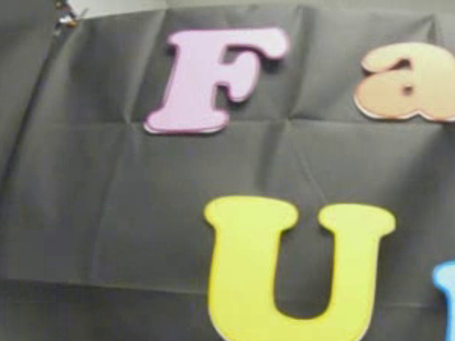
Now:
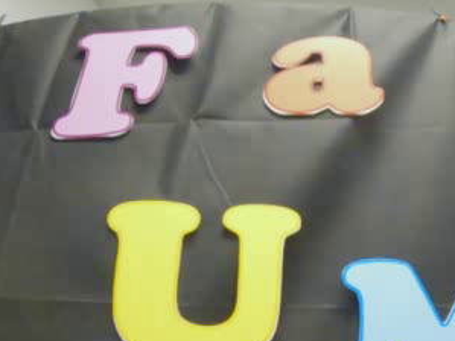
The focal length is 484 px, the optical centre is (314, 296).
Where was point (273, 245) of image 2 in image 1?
[367, 245]
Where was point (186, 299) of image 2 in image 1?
[282, 293]
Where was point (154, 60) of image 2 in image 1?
[246, 59]
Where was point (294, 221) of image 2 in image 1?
[388, 222]
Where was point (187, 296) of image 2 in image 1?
[283, 290]
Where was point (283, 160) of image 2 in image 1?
[376, 162]
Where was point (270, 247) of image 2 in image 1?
[364, 246]
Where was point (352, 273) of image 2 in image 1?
[441, 274]
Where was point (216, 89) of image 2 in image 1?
[309, 90]
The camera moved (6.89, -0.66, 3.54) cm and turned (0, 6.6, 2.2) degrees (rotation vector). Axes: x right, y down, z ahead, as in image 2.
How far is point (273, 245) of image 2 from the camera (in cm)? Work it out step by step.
Same point in image 1: (367, 245)
Lens distortion: too large to triangulate
Estimated depth ≈ 88.3 cm
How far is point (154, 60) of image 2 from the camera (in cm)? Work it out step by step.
Same point in image 1: (246, 59)
Lens distortion: too large to triangulate
Estimated depth ≈ 94.3 cm
